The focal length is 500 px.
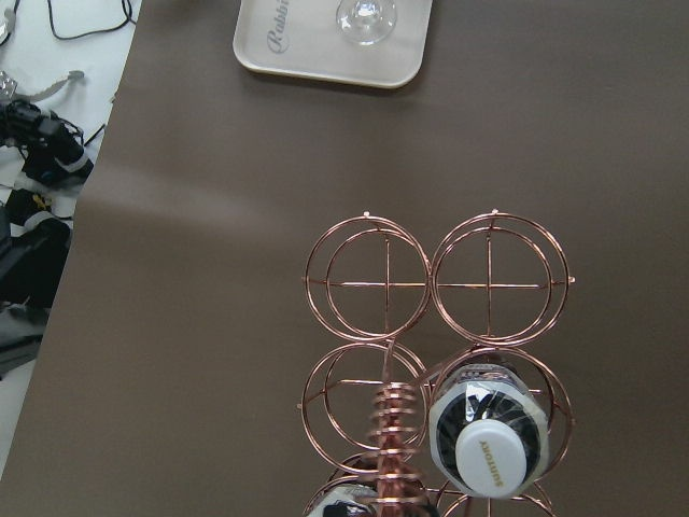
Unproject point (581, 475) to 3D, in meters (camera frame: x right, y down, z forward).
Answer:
(0.240, 0.217, 0.505)

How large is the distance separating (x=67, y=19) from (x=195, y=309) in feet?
1.744

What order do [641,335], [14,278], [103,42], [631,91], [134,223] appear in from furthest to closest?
[103,42], [14,278], [134,223], [631,91], [641,335]

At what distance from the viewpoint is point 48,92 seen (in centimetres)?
72.9

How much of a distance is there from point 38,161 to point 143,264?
0.782 feet

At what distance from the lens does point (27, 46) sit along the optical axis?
756 mm

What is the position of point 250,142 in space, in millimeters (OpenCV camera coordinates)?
(-116, -145, 612)

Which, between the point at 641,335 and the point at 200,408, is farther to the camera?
the point at 200,408

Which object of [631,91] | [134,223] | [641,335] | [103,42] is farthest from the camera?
[103,42]

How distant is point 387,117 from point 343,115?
51 millimetres

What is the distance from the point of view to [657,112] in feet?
1.787

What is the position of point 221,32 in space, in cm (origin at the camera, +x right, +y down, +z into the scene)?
(-15.9, -29.3, 64.1)

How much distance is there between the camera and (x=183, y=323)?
589 mm

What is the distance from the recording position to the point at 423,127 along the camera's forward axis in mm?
586

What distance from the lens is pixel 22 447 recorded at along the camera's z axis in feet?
1.954

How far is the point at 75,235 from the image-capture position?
61.6 cm

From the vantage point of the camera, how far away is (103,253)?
2.032 ft

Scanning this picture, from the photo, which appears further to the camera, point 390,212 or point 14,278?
point 14,278

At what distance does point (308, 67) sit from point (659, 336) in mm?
488

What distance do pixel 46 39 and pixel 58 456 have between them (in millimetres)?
599

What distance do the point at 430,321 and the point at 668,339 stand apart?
0.793 feet

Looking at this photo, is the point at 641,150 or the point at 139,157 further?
the point at 139,157

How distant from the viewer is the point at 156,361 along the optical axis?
23.12 inches
